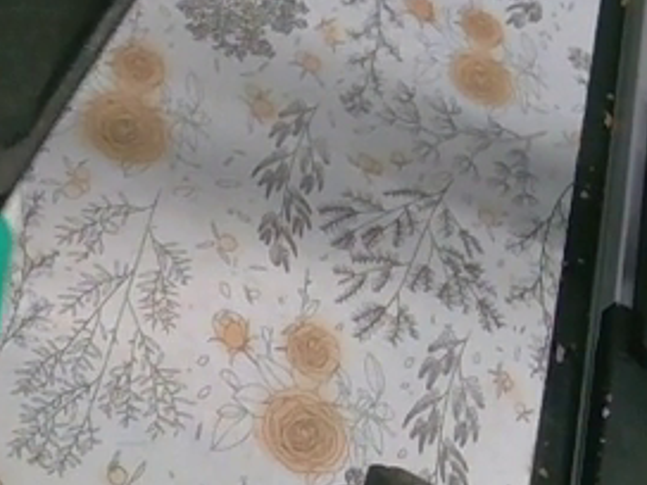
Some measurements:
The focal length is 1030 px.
What's the depth to the spot at pixel (136, 267) (centimeters)? ~46.2 centimeters.
Could you estimate how far the spot at pixel (343, 452) is from the camera (centimeters)? ~45.5 centimeters.
At what distance from the camera does the spot at pixel (24, 374) appear (centimeters)? ~41.1 centimeters.
Compare the depth of the spot at pixel (86, 41) and the spot at pixel (412, 179). Which is farther? The spot at pixel (412, 179).
Can you tell me whether the spot at pixel (583, 27) or the spot at pixel (250, 34) is closer to the camera? The spot at pixel (250, 34).
